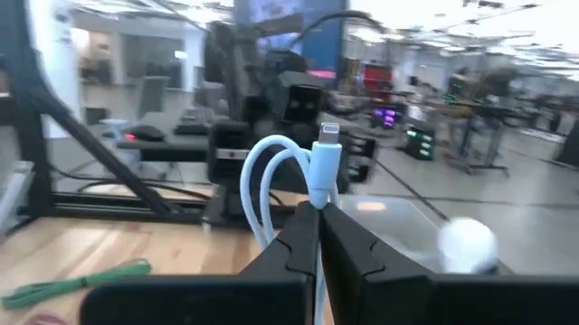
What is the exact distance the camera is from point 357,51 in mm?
4940

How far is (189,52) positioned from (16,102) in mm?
3992

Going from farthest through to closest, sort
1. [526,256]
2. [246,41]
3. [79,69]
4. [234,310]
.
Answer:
1. [79,69]
2. [526,256]
3. [246,41]
4. [234,310]

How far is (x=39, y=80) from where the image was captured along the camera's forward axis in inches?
18.88

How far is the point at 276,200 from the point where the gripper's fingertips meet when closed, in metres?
0.58

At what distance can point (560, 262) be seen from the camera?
2260 millimetres

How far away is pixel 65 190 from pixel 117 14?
431.1 centimetres

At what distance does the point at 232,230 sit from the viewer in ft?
1.88

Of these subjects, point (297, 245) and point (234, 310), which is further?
point (297, 245)

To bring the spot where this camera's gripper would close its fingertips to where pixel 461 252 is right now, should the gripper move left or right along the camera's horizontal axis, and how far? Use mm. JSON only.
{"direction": "right", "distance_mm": 188}

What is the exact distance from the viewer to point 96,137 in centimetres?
52.5

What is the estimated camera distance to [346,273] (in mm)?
70

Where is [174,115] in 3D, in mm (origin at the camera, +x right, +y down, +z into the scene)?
(-482, -204, 1219)

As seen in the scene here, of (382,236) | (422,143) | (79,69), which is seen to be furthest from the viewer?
(422,143)

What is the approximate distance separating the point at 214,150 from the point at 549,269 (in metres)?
2.83

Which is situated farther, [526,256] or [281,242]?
[526,256]

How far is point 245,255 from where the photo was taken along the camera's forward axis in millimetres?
502

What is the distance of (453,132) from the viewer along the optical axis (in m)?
4.91

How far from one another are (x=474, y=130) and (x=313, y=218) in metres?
5.59

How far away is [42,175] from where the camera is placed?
1.715 feet

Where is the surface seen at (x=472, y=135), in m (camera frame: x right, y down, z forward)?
(2.990, -0.467, 4.797)

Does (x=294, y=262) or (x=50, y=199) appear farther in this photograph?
(x=50, y=199)

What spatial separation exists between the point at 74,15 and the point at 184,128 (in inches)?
157.80

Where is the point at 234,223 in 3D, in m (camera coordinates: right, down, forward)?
(-0.106, 0.114, 0.565)

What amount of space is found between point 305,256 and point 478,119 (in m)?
5.51

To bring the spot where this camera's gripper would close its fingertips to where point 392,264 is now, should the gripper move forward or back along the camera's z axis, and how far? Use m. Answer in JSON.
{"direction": "back", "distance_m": 0.047}

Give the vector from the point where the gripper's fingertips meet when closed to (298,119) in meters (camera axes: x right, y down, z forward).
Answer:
(-0.002, -0.068, 0.217)
